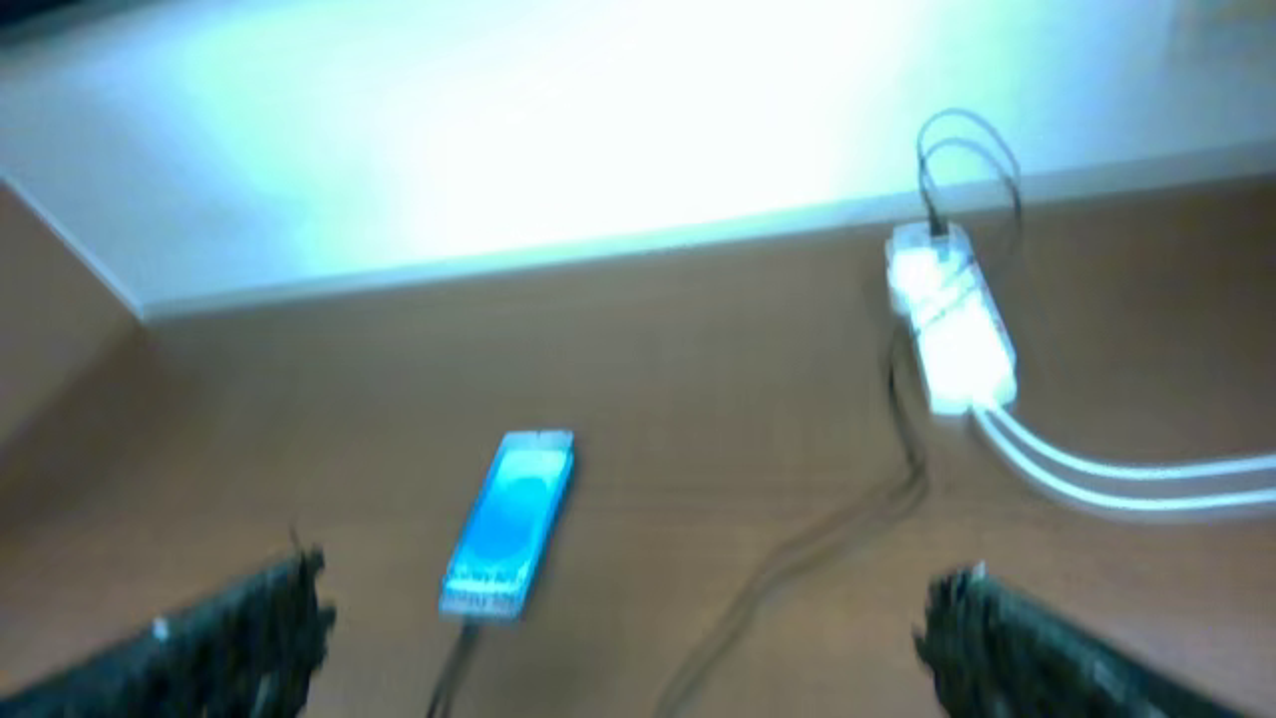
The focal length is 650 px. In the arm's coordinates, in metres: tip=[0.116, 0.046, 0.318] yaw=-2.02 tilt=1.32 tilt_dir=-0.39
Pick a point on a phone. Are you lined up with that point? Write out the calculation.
Phone: pixel (489, 577)
Spot straight below the gripper: below the image
Offset right in the image ≈ -0.194 m
Offset up in the image ≈ 0.226 m
Image right, in the arm's axes = (cos(yaw), sin(yaw)) = (cos(-2.02), sin(-2.02)) = (-0.434, -0.901)
Image up, in the arm's axes = (-sin(yaw), cos(yaw)) = (0.901, -0.434)
Move = offset right × image right + offset up × image up = -0.194 × (-0.434, -0.901) + 0.226 × (0.901, -0.434) = (0.288, 0.077) m
New position = tip + move = (0.116, 0.046) + (0.288, 0.077) = (0.404, 0.123) m
Distance to move = √(0.288² + 0.077²) = 0.298 m
Lined up (within 0.02 m)? 0.298 ≥ 0.02, so no
